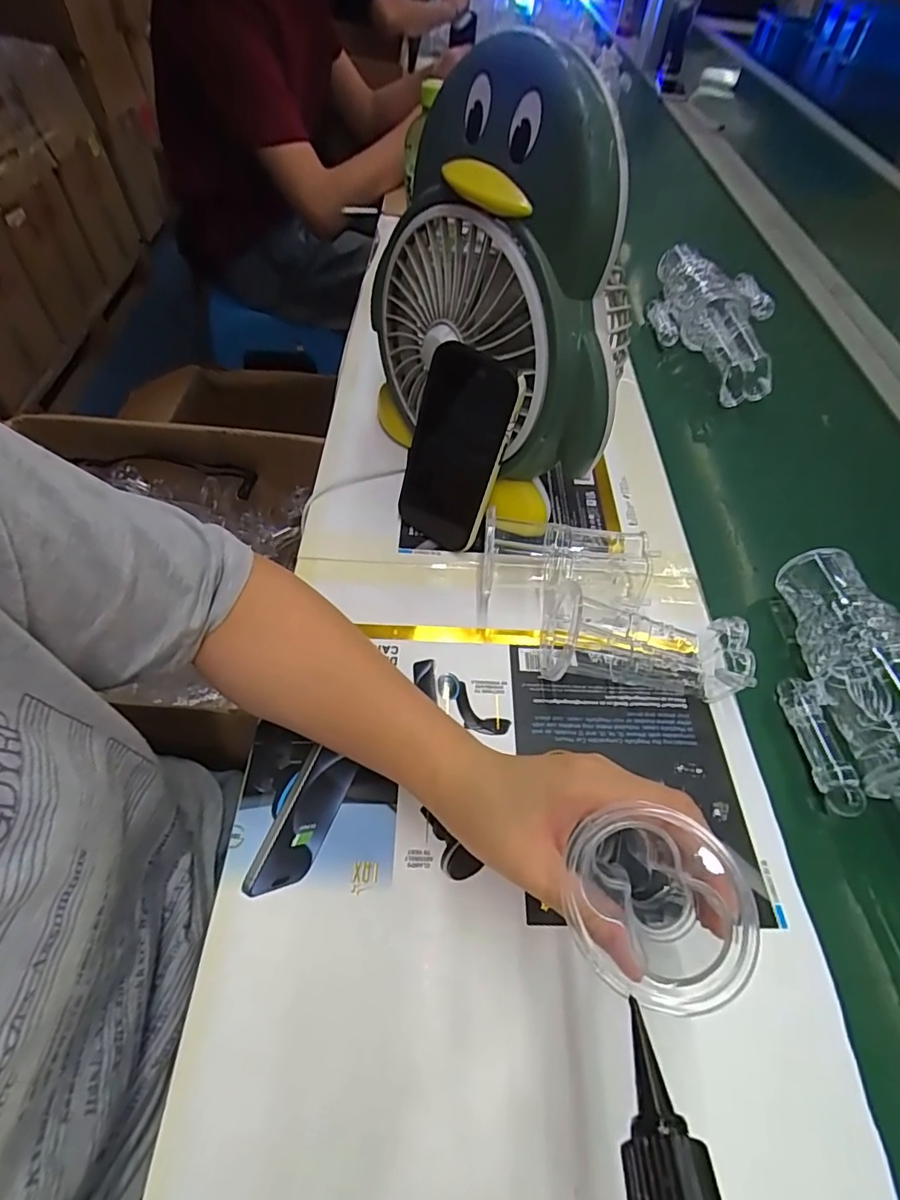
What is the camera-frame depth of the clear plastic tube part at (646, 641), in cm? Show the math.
Edge pixels: (539, 630), (755, 657)
True span across the line of sight ≈ 15.3 cm
Span in pixels = √((755 − 539)² + (657 − 630)²) = 218 px
Focal length ≈ 550 px
Depth = focal length × true span ÷ span in pixels = 550 × 15.3 ÷ 218 = 38.6 cm
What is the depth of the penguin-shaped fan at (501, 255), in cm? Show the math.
Edge pixels: (507, 28), (504, 481)
True span across the line of sight ≈ 35.9 cm
Span in pixels = √((507 − 504)² + (481 − 28)²) = 453 px
Depth = focal length × true span ÷ span in pixels = 550 × 35.9 ÷ 453 = 43.6 cm
